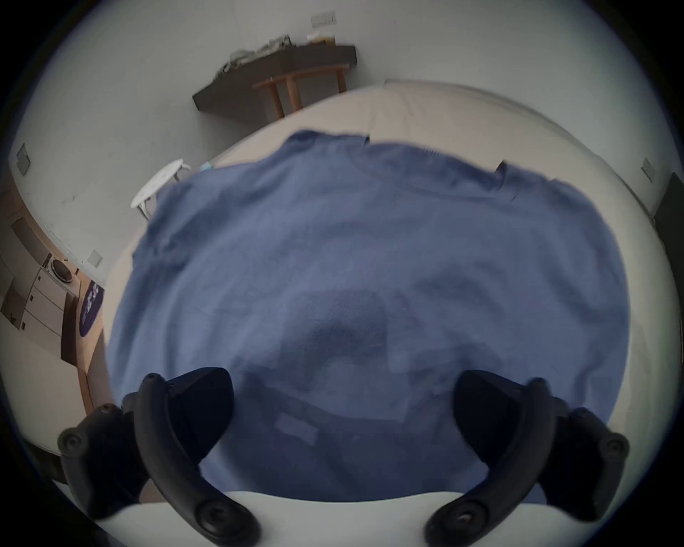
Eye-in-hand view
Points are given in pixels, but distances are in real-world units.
**Question:** Between point (444, 259) and point (488, 293), what's the distance? A rough figure will do. Say it as you would aloud.
**Answer:** Four centimetres.

**Question:** Find the depth of point (488, 293). A rough figure will do. Say it as you would aloud.
**Answer:** Eleven centimetres.

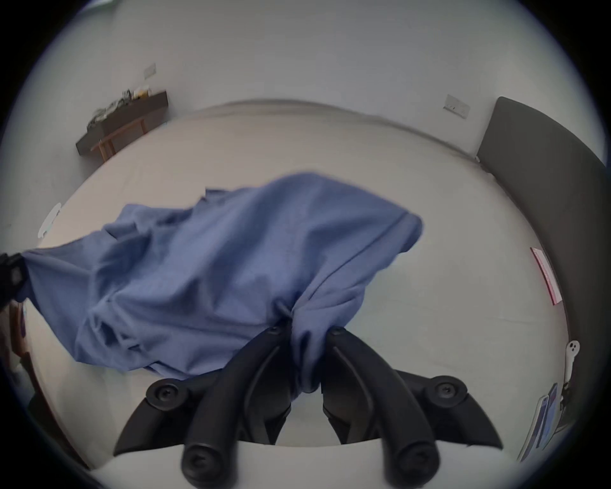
**Question:** Between point (413, 370) and point (243, 128), what's the distance? A rough figure will do. Say it as you would aloud.
**Answer:** Sixty-nine centimetres.

**Question:** Find the depth of point (389, 184). A rough figure will do. Say it as you would aloud.
**Answer:** Thirty-one centimetres.

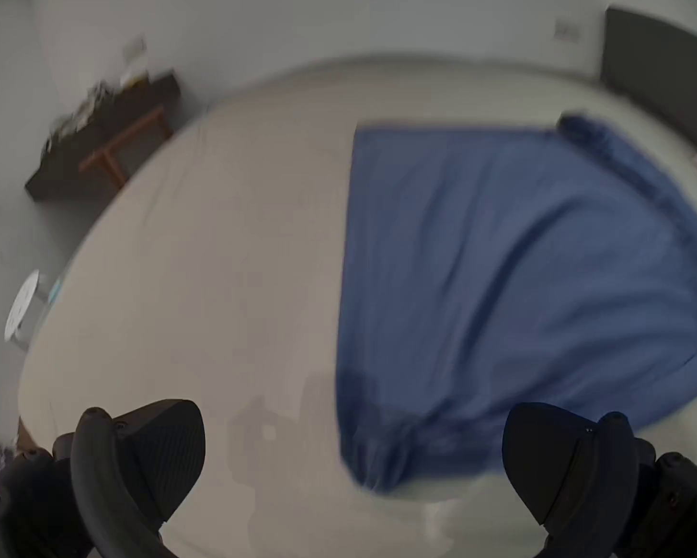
**Question:** Between point (485, 63) and point (265, 452), what's the distance? A rough figure will do. Say it as you would aloud.
**Answer:** One hundred nine centimetres.

**Question:** Find the depth of point (466, 421). A rough figure will do. Say it as you would aloud.
**Answer:** Fourteen centimetres.

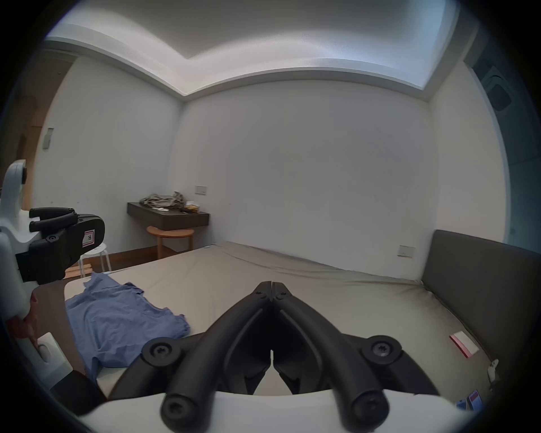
**Question:** Between point (324, 300) and point (297, 236), what's the distance? A rough figure will do. Say it as you would aloud.
**Answer:** Seventy centimetres.

**Question:** Find the depth of point (333, 123). A rough figure will do. Say it as you would aloud.
**Answer:** One hundred twenty-four centimetres.

